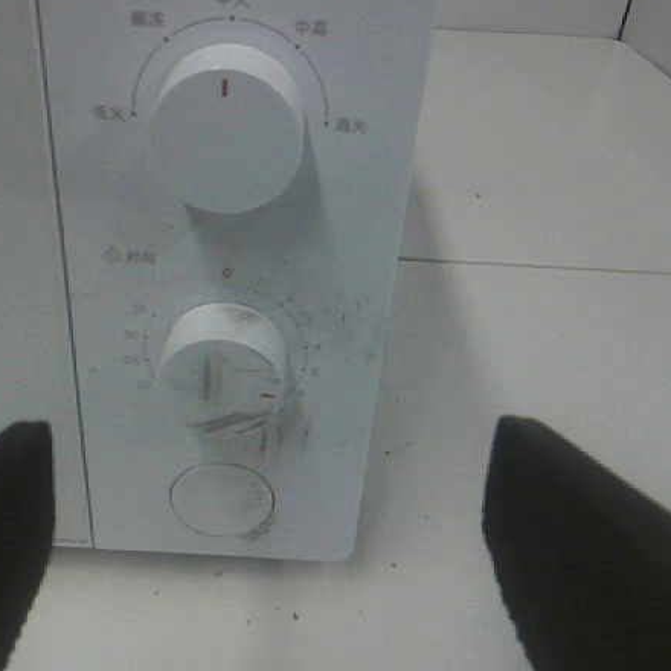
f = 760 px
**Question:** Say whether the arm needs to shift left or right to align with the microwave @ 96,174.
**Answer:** left

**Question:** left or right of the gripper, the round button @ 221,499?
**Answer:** left

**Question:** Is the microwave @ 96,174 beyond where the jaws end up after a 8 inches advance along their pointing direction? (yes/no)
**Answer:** no

